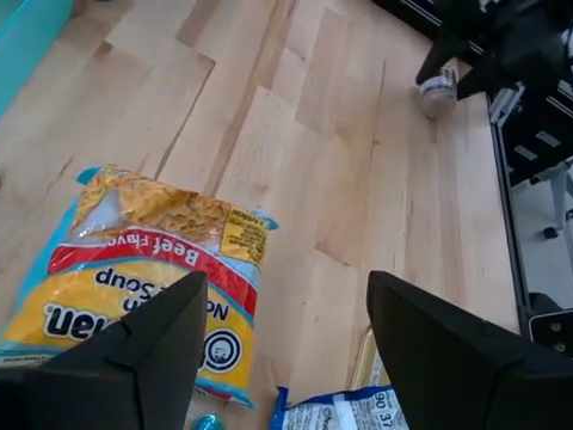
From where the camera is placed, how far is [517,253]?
1.438 feet

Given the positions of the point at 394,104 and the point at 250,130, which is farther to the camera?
the point at 394,104

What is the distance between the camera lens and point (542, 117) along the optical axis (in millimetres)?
659

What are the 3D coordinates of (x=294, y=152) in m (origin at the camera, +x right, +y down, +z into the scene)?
(0.006, -0.056, 0.349)

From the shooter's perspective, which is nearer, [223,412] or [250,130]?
[223,412]

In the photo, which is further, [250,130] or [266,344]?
[250,130]

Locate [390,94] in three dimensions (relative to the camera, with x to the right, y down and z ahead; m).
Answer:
(0.123, -0.142, 0.470)

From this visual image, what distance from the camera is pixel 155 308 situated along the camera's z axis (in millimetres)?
78

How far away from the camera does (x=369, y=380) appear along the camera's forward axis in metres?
0.262

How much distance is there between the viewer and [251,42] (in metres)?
0.391

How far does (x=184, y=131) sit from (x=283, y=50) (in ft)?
0.562

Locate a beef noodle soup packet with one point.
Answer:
(139, 293)

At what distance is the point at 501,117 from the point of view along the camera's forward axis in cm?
56.4

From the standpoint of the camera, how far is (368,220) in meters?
0.354

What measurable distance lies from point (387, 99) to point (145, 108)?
28.7cm

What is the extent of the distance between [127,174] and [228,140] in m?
0.126

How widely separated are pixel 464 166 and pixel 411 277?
19.7 cm

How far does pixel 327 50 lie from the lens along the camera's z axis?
1.474 feet
